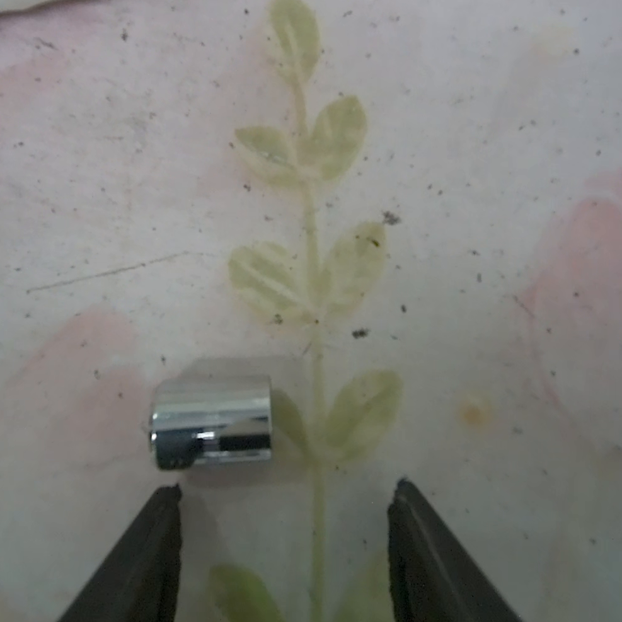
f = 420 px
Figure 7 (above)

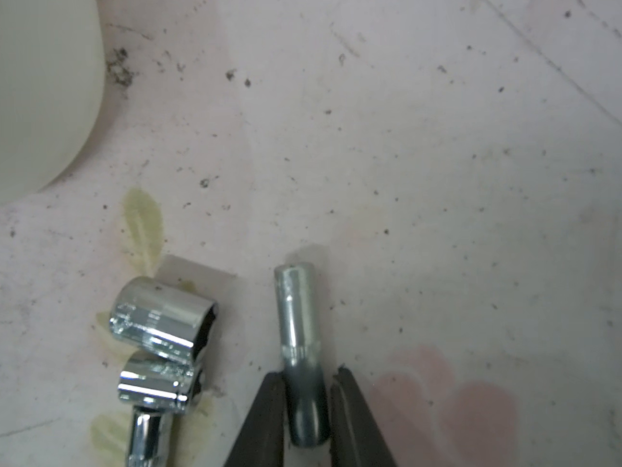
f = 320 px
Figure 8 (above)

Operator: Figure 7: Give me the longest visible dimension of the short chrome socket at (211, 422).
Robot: About 2.8 cm, I think.
